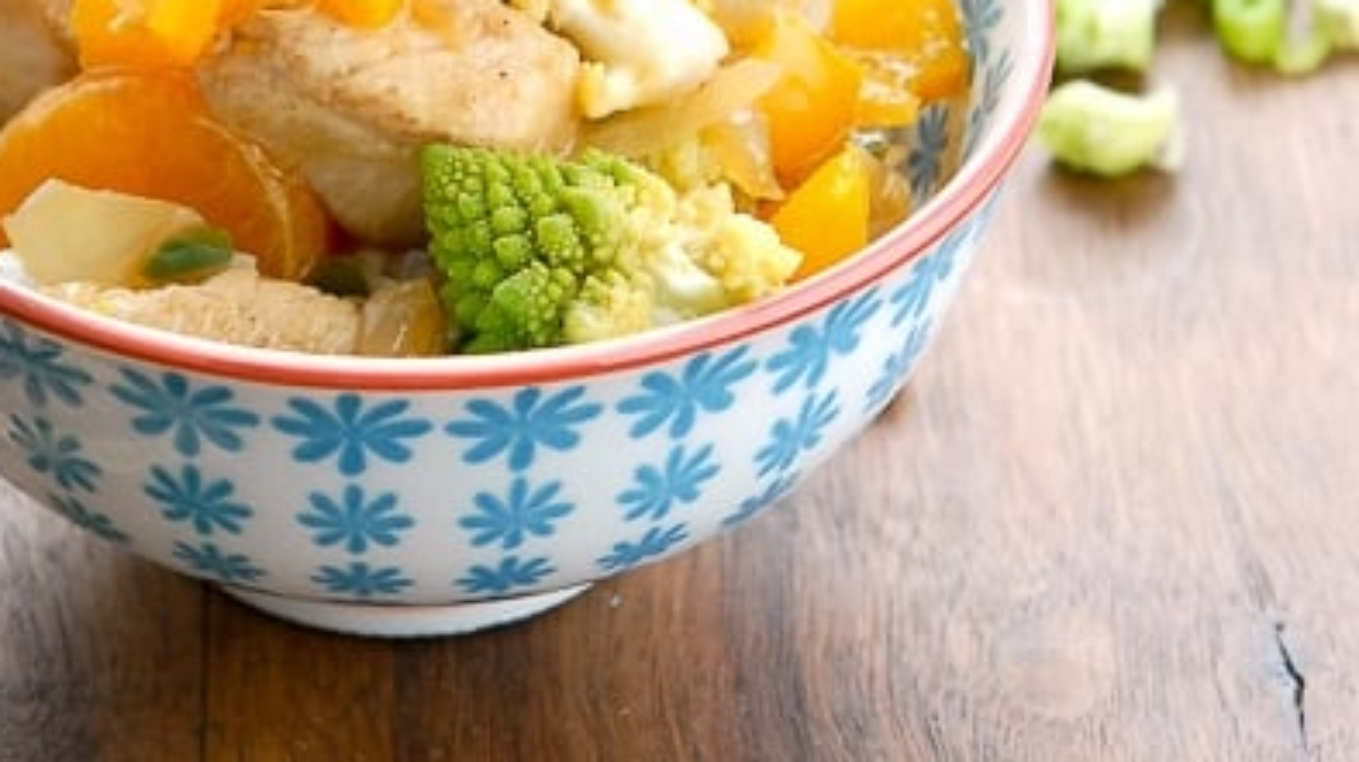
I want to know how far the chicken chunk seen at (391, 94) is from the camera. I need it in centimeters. 54.9 cm
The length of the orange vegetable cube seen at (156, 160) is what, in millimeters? 32 mm
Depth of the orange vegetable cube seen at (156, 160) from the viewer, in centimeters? 56.2 cm
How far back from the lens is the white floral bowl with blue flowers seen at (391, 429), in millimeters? 531 mm
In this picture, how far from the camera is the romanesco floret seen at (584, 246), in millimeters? 540 mm
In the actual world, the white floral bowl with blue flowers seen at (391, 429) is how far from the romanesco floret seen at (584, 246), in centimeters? 2.6 cm
